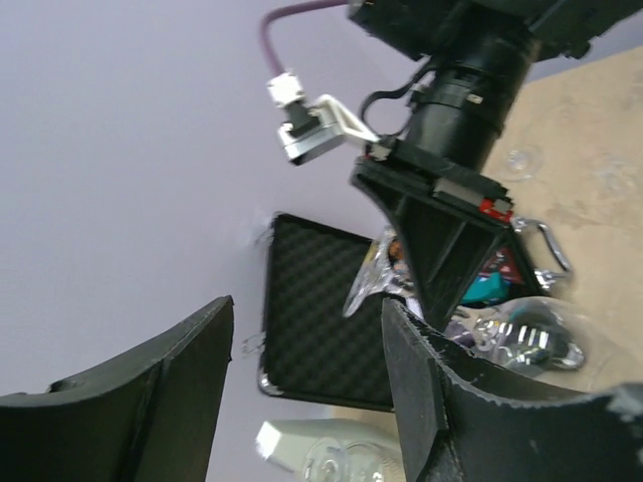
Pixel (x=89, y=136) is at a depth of 19.8 inches.
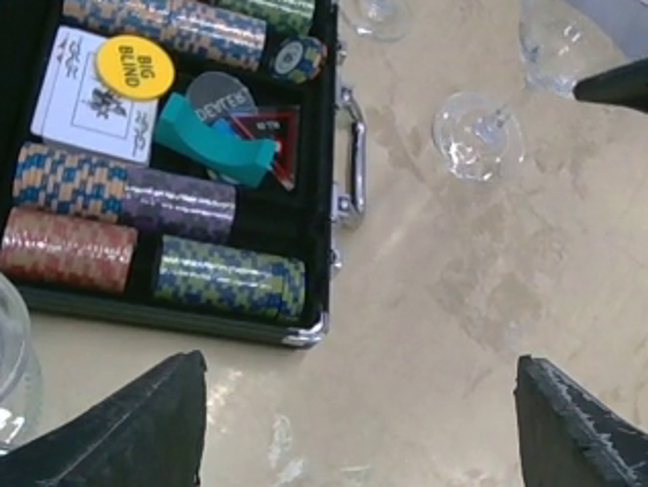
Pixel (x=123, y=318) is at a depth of 18.5 inches.
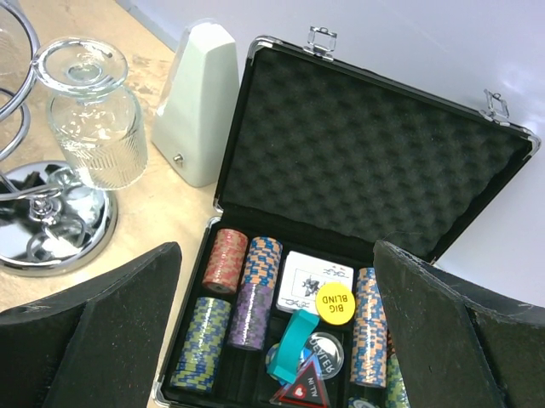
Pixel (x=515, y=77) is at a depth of 12.7 inches.
